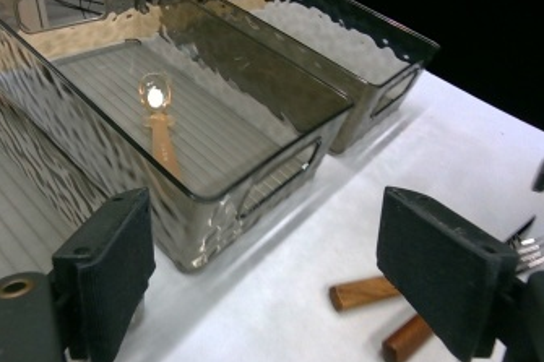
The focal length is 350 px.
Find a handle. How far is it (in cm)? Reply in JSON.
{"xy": [411, 335], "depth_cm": 20.9}
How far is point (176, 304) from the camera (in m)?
0.208
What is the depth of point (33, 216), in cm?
22.4
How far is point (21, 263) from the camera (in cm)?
20.3
